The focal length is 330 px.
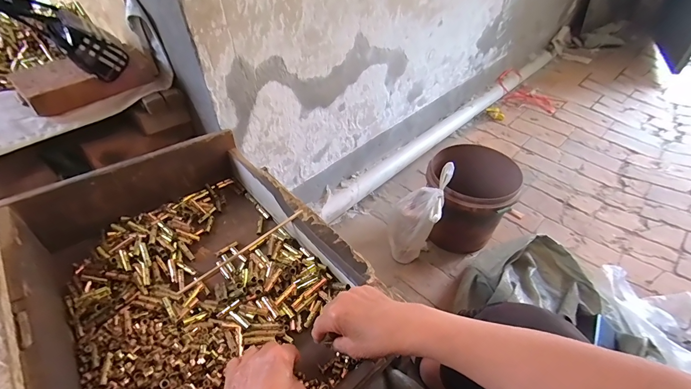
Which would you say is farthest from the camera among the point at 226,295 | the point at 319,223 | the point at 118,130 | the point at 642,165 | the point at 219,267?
the point at 642,165

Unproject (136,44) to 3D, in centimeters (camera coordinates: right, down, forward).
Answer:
(-46.9, -33.7, 73.1)

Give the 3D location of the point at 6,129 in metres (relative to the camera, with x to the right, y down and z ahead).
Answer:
(-0.624, -0.119, 0.598)

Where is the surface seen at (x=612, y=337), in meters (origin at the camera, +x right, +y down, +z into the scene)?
(0.559, 0.300, 0.681)

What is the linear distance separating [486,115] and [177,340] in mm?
1600

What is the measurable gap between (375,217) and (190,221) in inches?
27.15

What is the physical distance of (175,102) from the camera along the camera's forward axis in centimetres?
74.2

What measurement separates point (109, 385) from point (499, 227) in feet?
3.614

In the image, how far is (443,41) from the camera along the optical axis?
1.165 m

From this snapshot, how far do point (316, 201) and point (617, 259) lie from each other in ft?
3.154

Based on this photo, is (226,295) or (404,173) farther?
(404,173)

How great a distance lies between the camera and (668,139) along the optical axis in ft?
5.108

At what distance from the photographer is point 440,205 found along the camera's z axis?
830 mm

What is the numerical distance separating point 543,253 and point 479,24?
36.91 inches

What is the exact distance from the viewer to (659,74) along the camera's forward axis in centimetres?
183.8

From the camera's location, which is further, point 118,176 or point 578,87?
point 578,87

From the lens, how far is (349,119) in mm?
1013

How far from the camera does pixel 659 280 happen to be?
94.4 cm

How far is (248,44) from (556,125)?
1522mm

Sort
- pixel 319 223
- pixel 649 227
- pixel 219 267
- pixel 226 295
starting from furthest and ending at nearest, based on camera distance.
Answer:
pixel 649 227, pixel 319 223, pixel 219 267, pixel 226 295

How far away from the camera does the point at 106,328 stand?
0.421 meters

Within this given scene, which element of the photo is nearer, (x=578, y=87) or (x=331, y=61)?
(x=331, y=61)

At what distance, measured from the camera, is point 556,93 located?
1752 millimetres
